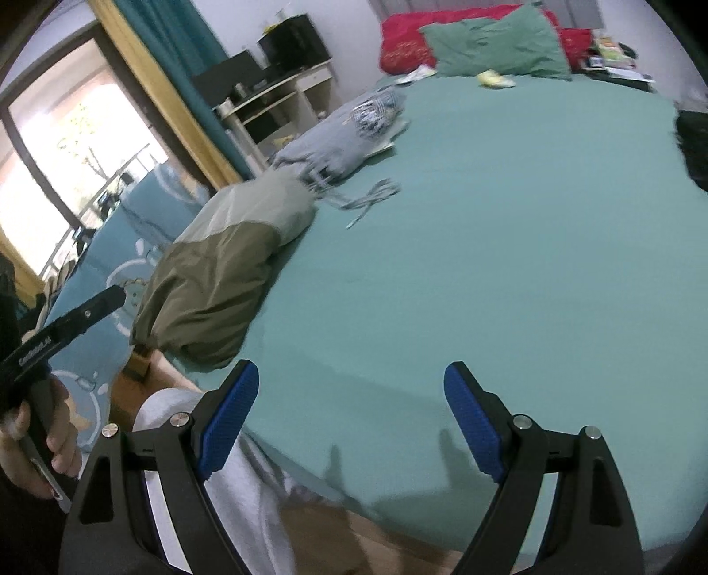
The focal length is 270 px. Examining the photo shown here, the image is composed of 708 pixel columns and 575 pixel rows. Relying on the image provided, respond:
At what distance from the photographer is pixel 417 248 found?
0.981 feet

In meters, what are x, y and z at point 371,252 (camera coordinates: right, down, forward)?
(0.022, -0.051, 0.326)

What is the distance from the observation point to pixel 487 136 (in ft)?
1.313

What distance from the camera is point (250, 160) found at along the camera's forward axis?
1.363 metres

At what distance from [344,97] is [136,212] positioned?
5.180 feet

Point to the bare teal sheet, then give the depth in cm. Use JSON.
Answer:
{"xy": [486, 265], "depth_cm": 24.7}

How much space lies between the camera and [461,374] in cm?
9.9

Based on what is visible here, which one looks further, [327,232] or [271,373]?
[327,232]

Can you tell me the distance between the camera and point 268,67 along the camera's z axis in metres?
1.343

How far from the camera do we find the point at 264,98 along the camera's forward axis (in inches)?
51.89

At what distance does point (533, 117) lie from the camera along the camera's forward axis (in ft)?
1.289

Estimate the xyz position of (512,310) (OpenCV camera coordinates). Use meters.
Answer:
(0.138, 0.014, 0.209)

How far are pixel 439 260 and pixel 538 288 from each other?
10.8 centimetres

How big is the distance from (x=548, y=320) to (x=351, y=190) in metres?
0.367

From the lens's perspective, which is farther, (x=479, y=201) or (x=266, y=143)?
(x=266, y=143)

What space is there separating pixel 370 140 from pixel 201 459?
575 millimetres

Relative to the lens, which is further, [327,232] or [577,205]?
[327,232]

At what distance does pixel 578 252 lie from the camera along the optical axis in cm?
20.5
